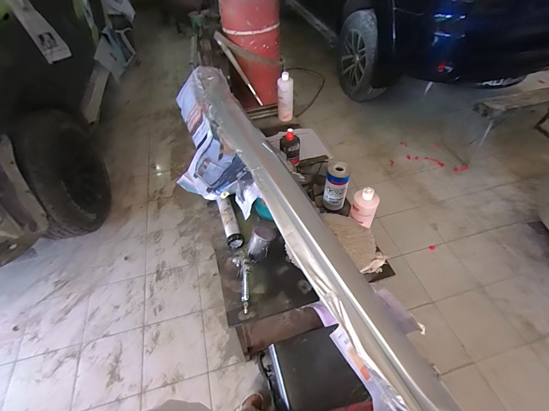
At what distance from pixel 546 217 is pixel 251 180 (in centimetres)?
159.5

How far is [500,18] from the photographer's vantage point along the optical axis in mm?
1865

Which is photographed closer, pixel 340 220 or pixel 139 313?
pixel 340 220

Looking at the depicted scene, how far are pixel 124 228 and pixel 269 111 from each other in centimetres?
131.7

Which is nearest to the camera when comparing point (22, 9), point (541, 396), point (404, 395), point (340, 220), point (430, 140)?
point (404, 395)

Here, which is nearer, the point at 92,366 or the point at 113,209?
the point at 92,366

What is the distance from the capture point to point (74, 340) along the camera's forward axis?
1.503 meters

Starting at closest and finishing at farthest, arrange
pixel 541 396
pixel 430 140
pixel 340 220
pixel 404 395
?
1. pixel 404 395
2. pixel 340 220
3. pixel 541 396
4. pixel 430 140

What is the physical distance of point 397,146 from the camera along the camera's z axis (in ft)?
8.207

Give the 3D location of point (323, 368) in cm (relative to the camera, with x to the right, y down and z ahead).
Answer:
(17.8, 58.8, 100.3)

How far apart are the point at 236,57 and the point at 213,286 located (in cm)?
157.2

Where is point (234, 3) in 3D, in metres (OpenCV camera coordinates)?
(-0.251, -1.267, 1.746)

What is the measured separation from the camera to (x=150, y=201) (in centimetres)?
218.0

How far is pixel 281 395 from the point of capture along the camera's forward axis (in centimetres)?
97.1

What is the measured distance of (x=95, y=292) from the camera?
5.475ft

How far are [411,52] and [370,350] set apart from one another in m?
2.438

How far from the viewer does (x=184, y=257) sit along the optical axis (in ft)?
5.910

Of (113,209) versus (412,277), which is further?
(113,209)

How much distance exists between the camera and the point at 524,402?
3.980 ft

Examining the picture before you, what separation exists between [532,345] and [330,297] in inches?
55.83

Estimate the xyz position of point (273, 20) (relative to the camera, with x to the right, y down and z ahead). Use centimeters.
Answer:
(-0.5, -125.4, 188.0)

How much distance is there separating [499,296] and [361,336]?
4.572 ft

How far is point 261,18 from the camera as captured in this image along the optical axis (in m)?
1.836
